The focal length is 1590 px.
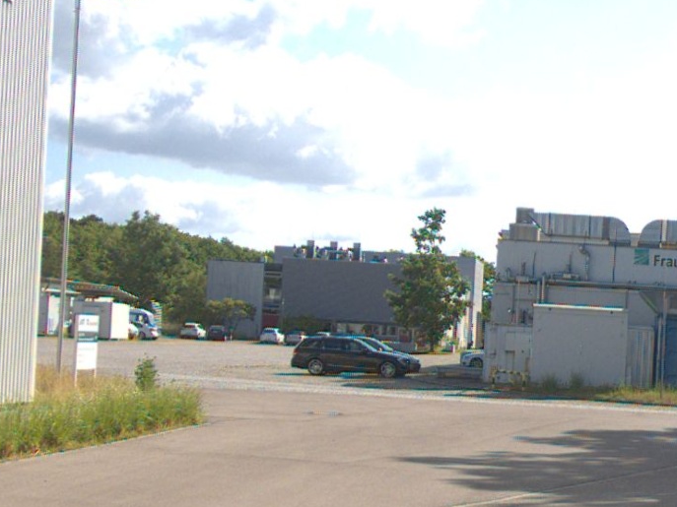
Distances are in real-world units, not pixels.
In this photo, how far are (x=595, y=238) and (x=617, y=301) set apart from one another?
23.1 feet

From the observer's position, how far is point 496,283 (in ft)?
191

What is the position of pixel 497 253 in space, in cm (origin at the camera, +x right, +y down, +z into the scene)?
(581, -1, 5870)

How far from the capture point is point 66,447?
18526 millimetres

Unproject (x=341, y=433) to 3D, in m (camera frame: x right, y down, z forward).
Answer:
(0.05, 2.63, 24.56)

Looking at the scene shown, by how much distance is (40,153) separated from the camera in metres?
25.0

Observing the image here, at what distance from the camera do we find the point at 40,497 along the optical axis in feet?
47.3

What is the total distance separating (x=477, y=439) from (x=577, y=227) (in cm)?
3495

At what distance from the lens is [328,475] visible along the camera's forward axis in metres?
17.9

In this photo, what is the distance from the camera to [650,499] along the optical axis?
642 inches

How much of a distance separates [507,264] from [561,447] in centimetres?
3548

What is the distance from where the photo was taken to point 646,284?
2264 inches

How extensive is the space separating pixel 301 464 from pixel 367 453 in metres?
2.06

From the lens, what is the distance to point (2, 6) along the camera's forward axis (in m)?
23.3

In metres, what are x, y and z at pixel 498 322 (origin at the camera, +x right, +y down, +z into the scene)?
(5.80, 2.38, 58.15)

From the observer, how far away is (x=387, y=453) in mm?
21273
